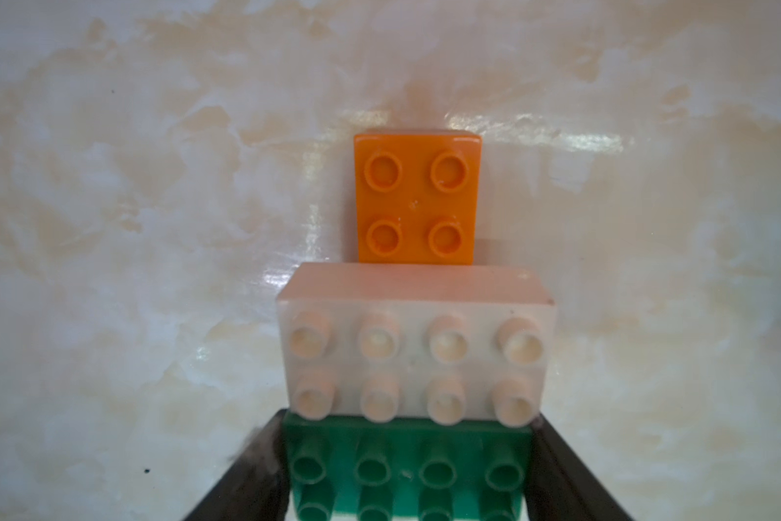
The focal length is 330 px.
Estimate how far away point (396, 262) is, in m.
0.08
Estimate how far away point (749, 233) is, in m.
0.10
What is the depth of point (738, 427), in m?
0.12
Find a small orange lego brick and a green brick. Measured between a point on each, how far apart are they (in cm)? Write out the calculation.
Small orange lego brick: at (415, 171), depth ≈ 7.3 cm
Green brick: at (415, 468), depth ≈ 7.5 cm
Gap across the image ≈ 6.2 cm
Depth gap = 7.5 − 7.3 = 0.2 cm
Straight-line distance = √(gap across the image² + depth gap²) = √(6.2² + 0.2²) = 6.2 cm
